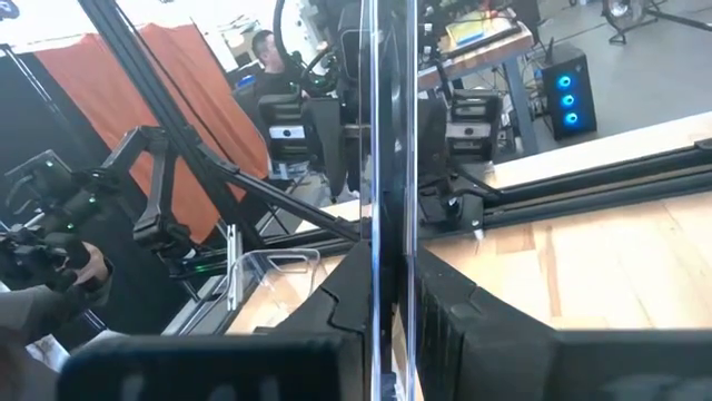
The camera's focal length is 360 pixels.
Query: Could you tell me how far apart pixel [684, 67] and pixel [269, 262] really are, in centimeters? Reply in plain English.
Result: That's roughly 297.0 cm.
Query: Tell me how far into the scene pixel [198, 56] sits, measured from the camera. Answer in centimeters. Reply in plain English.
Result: Maybe 217.3 cm.
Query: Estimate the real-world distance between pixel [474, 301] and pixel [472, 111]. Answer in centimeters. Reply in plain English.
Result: Best guess: 22.7 cm.
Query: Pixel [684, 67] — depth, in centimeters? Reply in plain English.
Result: Around 227.5 cm.
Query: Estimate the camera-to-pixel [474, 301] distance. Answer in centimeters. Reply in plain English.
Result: Depth: 6.8 cm.
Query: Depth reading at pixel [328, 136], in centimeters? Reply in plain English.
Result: Around 25.2 cm.
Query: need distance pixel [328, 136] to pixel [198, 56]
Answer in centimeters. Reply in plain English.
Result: The distance is about 229.6 cm.
